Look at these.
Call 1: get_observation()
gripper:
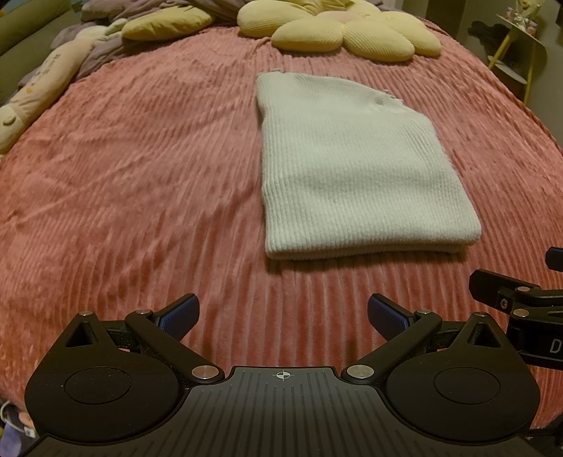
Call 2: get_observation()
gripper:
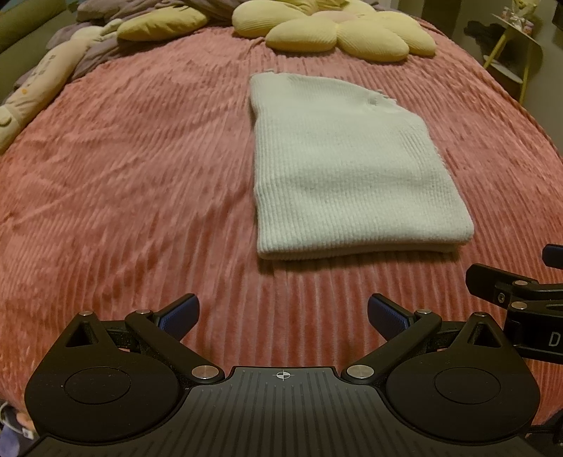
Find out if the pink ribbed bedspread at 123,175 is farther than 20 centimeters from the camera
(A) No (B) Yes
B
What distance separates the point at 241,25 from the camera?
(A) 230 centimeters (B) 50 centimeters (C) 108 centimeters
B
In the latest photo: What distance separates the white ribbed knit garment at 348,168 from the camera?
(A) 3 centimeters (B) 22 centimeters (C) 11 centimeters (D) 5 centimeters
B
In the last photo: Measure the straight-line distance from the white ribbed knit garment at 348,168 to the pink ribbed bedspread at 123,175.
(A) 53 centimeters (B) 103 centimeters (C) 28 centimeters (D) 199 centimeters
C
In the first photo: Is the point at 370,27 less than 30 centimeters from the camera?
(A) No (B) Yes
A
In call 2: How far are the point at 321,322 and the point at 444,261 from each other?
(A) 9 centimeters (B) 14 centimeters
B
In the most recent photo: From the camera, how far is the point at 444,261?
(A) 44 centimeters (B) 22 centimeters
B
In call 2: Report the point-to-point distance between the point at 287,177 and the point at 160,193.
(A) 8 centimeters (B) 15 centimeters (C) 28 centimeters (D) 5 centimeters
B
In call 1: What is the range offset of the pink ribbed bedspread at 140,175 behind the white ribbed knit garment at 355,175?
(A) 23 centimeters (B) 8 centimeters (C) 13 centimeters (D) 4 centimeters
B
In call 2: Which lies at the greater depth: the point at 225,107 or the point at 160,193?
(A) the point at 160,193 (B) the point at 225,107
B
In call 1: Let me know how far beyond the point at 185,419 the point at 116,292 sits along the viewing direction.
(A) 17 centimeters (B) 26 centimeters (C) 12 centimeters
A
